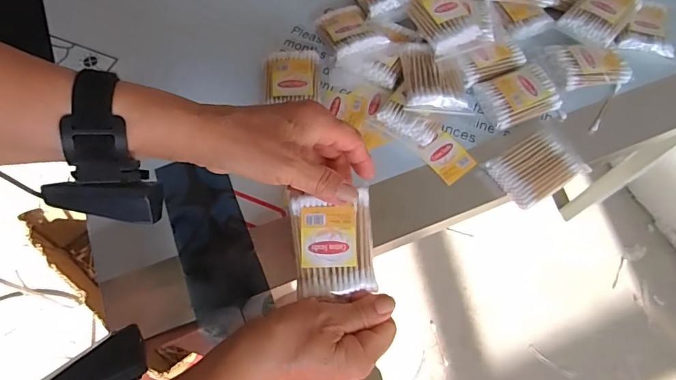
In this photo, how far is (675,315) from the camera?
32.43 inches

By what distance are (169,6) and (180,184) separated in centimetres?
24.9

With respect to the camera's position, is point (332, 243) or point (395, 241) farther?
point (395, 241)

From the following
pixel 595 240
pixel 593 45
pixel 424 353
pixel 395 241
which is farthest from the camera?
pixel 595 240

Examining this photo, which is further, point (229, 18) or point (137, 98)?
point (229, 18)

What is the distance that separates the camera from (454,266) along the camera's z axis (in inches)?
33.48

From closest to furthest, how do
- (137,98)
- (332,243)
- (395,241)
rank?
(137,98) < (332,243) < (395,241)

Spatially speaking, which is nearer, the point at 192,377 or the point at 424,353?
the point at 192,377

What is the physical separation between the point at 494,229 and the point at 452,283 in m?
0.142

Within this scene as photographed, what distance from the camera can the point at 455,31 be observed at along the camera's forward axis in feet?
1.375

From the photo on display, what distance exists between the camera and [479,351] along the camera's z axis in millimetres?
784

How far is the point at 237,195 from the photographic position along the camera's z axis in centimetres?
39.2

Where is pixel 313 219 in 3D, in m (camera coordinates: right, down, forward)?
(-0.018, 0.022, 0.318)

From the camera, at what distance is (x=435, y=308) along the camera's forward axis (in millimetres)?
818

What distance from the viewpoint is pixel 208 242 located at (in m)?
0.375

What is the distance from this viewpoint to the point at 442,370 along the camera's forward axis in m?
0.767

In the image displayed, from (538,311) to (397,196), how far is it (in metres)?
0.576

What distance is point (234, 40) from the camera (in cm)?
51.3

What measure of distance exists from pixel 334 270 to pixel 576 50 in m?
0.359

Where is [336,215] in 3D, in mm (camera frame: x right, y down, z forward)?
(-1, 19, 318)

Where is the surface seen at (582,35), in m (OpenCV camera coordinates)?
(0.260, -0.165, 0.465)

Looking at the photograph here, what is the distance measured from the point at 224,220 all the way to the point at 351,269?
132 mm

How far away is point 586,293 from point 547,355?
0.151 m
